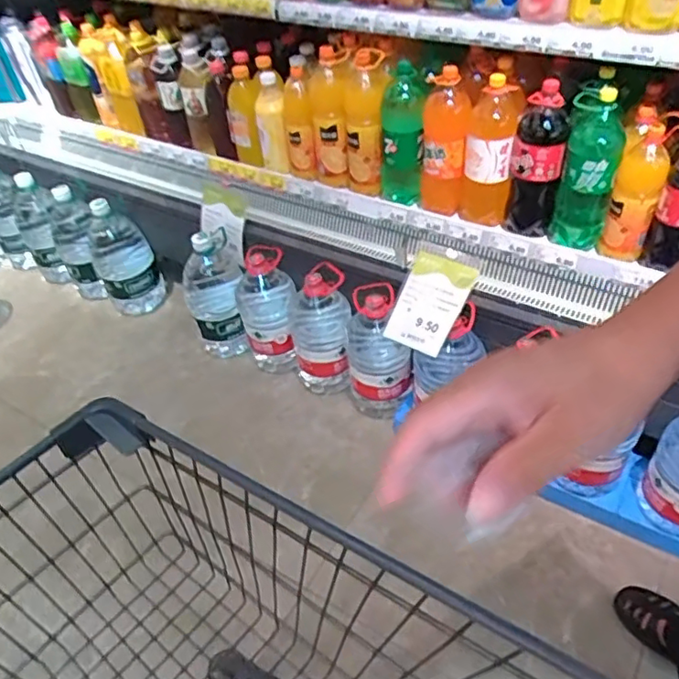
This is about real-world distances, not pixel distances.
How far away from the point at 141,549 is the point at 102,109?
1.656 m

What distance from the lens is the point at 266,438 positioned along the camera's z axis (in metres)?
1.438

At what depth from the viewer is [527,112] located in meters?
1.150

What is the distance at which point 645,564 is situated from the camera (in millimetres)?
1154

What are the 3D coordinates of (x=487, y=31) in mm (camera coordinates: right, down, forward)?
(271, -565, 1108)

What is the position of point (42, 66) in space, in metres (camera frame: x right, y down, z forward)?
(-1.088, -1.001, 2.213)

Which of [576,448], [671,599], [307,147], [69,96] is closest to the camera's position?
[576,448]

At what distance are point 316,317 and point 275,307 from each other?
0.354 ft

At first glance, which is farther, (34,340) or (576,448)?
(34,340)

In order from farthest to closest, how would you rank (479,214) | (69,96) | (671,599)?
(69,96) → (479,214) → (671,599)

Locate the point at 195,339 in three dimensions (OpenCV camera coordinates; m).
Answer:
(-0.410, 0.001, 1.719)

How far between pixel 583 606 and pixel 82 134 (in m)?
1.943

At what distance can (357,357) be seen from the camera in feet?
4.644

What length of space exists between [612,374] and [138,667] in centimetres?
66.6

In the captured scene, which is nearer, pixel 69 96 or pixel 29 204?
pixel 29 204

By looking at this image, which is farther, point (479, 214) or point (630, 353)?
point (479, 214)

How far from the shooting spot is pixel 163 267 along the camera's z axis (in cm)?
181.7

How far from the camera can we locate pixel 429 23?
1.151m

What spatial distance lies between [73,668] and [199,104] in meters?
1.338

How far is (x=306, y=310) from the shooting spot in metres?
1.516

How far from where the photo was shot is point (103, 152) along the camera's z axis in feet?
6.354

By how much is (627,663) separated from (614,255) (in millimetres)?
757

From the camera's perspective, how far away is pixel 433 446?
0.297m
